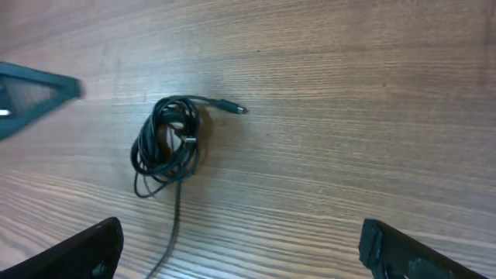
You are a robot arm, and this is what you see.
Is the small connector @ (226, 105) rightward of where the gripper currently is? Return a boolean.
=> False
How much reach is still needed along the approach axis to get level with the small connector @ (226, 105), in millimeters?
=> Close to 218 mm.
